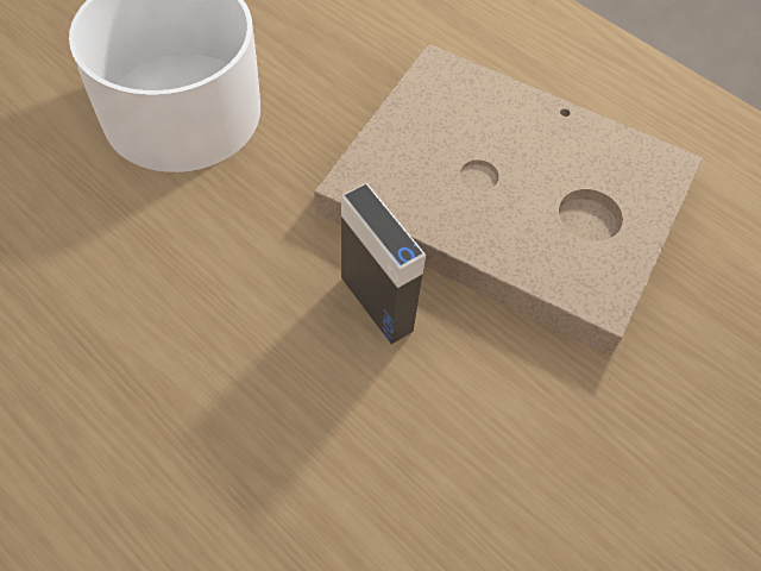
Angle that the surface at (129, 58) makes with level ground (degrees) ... 88 degrees
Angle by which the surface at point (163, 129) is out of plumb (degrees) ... 1 degree
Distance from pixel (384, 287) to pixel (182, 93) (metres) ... 0.132 m
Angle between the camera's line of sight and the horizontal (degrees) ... 59 degrees
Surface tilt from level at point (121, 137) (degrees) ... 88 degrees
